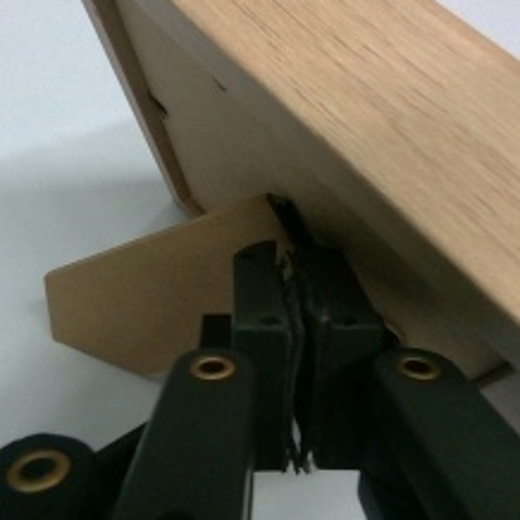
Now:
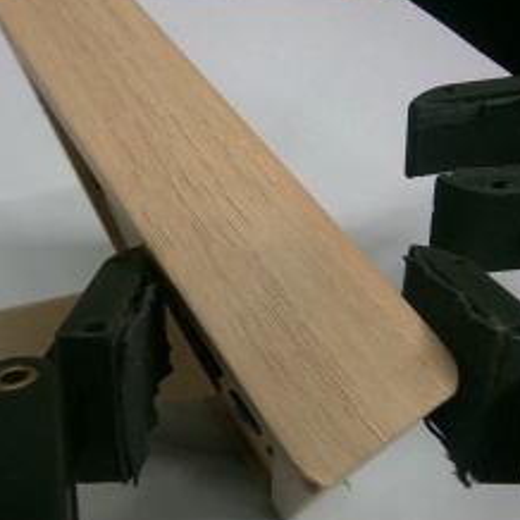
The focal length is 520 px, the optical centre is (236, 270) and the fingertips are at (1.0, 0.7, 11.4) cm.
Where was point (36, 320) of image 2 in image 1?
[98, 276]
